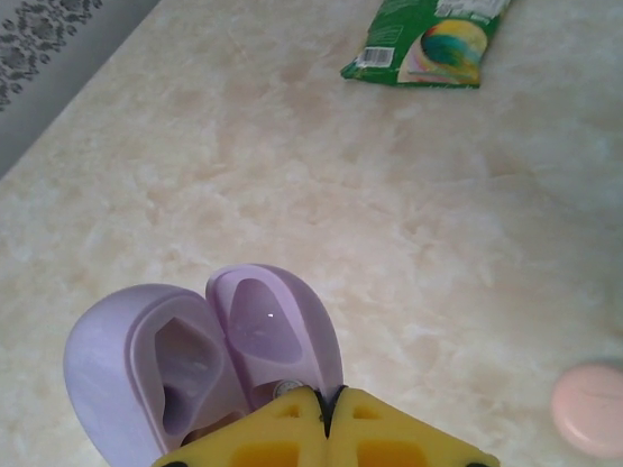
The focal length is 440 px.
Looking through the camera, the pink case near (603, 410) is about 22.3 centimeters away.
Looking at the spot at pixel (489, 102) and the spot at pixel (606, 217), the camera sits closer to the spot at pixel (606, 217).
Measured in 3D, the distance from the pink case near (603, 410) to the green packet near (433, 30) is 33.1 centimeters.
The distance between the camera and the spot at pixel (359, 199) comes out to 37.6 centimeters.
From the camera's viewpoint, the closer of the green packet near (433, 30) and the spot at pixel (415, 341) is the spot at pixel (415, 341).
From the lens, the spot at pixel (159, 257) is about 43.2 centimeters away.
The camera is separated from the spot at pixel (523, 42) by 39.3 centimeters.
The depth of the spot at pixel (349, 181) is 39.0 centimeters.
